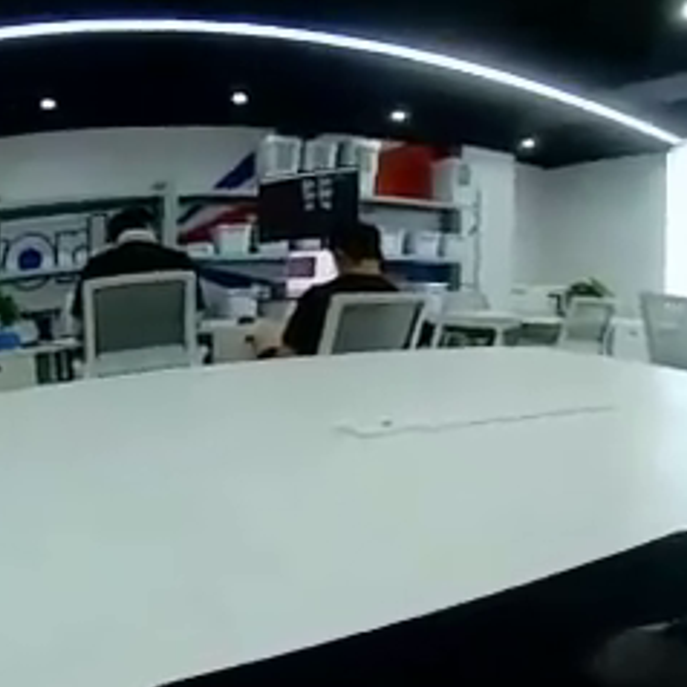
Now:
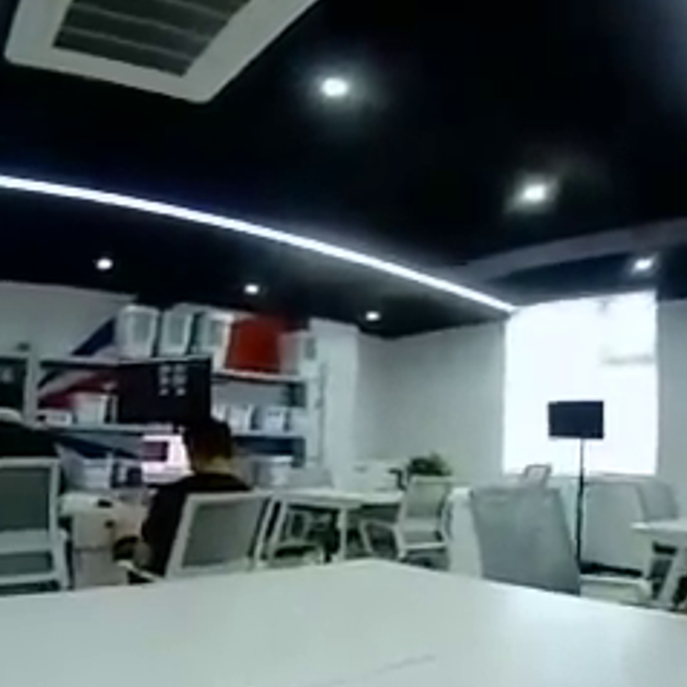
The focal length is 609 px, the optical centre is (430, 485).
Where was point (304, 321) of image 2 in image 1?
[456, 149]
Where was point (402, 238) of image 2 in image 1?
[554, 58]
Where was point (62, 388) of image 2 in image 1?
[203, 223]
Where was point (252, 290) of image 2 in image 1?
[399, 117]
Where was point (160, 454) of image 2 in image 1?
[306, 271]
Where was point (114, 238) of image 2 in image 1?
[245, 67]
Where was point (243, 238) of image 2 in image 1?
[383, 59]
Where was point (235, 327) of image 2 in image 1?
[383, 155]
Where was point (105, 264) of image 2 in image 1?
[240, 98]
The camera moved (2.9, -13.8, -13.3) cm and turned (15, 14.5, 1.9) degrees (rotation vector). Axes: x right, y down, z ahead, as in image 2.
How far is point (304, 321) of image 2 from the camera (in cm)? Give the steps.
Same point in image 1: (456, 149)
Lens distortion: too large to triangulate
Depth ≈ 601.4 cm
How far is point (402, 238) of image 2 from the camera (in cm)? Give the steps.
Same point in image 1: (554, 58)
Lens distortion: too large to triangulate
Depth ≈ 452.7 cm
